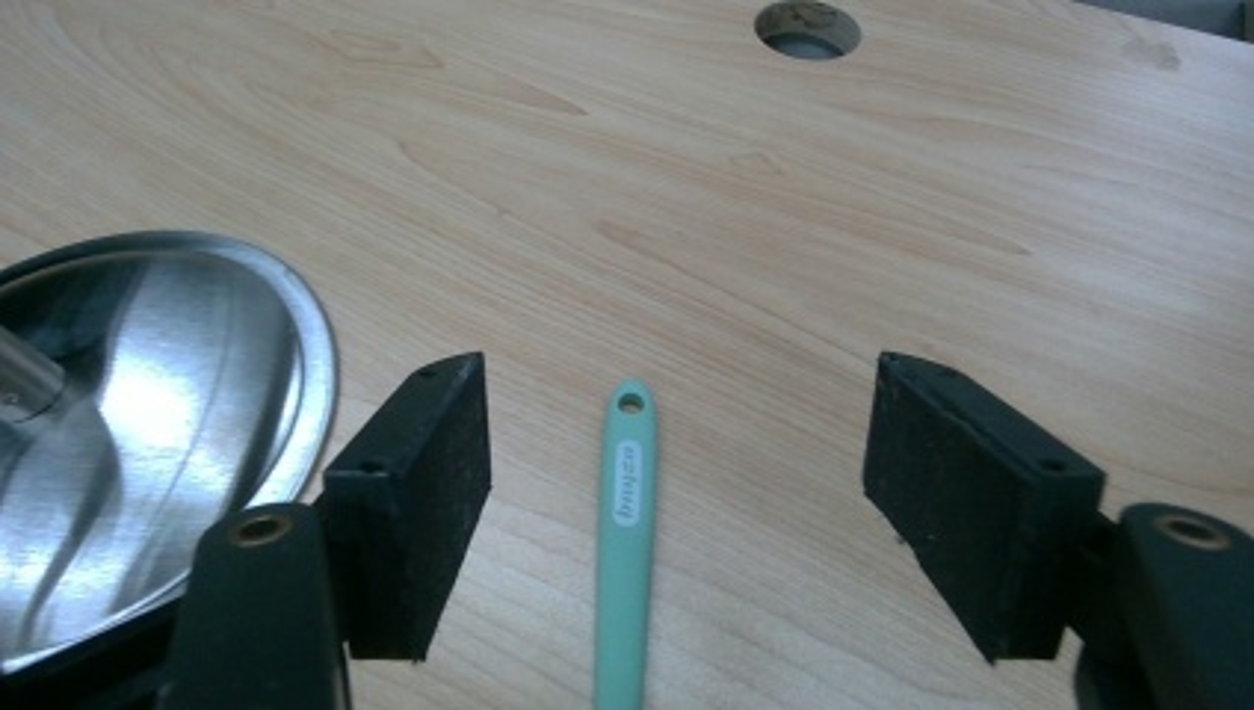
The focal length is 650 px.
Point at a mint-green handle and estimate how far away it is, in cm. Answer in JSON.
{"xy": [628, 448], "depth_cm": 17.7}
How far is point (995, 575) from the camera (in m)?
0.072
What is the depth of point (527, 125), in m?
0.260
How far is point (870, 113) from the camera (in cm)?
26.6
